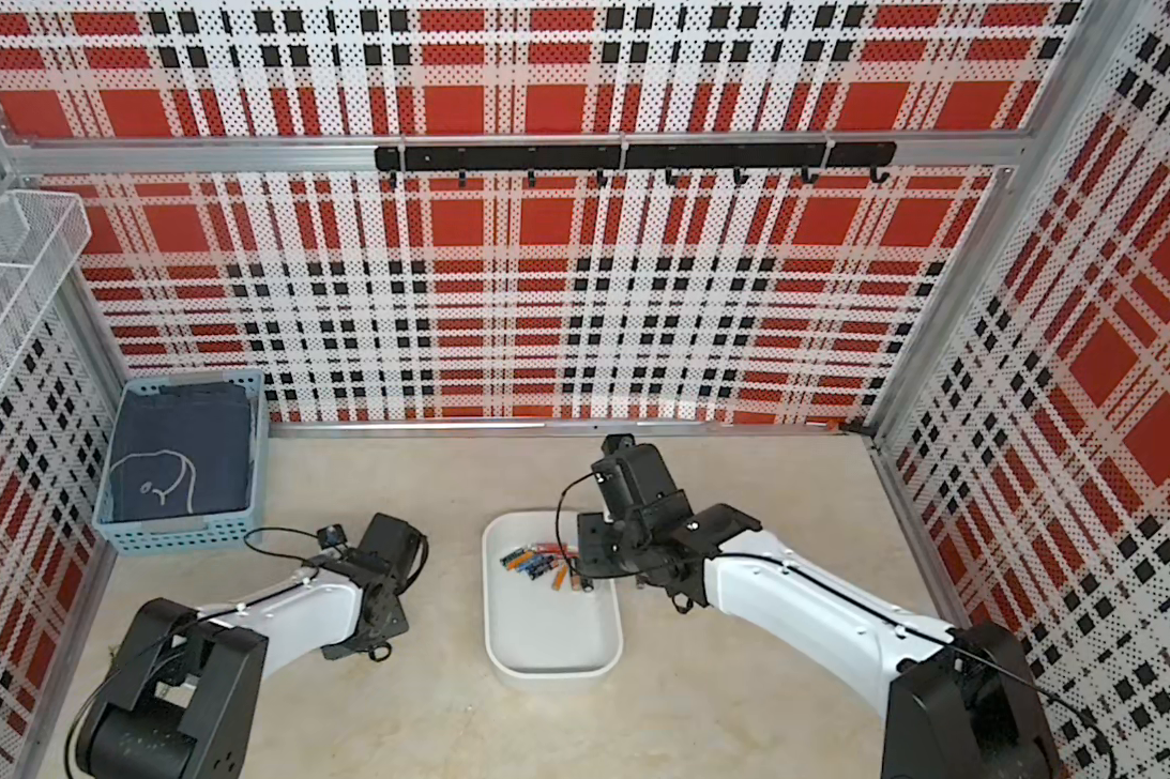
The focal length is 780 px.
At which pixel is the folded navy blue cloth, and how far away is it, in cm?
(179, 453), 109.5 cm
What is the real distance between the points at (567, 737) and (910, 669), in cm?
49.1
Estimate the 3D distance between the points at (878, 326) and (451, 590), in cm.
73.0
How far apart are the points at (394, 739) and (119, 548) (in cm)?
47.3
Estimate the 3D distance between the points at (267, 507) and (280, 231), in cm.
38.7
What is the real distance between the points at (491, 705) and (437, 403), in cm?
53.1
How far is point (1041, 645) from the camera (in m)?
0.936
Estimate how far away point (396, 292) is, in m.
1.102
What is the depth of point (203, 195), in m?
0.974
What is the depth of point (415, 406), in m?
1.274
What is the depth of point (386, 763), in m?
0.903
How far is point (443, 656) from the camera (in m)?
0.988
